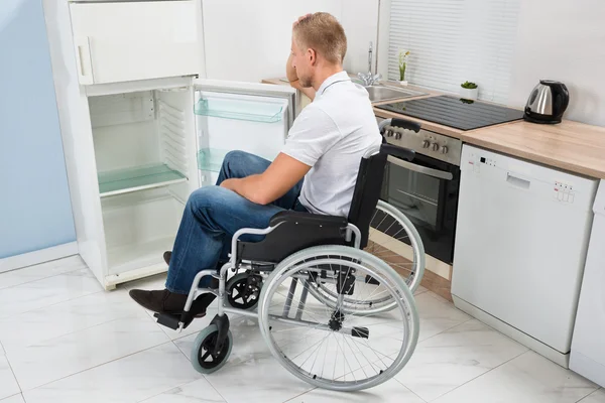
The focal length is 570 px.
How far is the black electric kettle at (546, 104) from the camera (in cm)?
245.9
